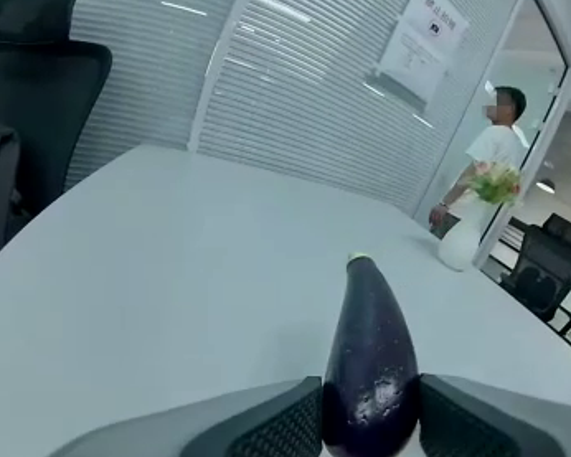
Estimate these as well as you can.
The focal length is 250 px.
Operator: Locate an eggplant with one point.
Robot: 368,363
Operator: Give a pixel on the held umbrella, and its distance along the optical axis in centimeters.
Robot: I'd need a view that shows the held umbrella, and this one doesn't.
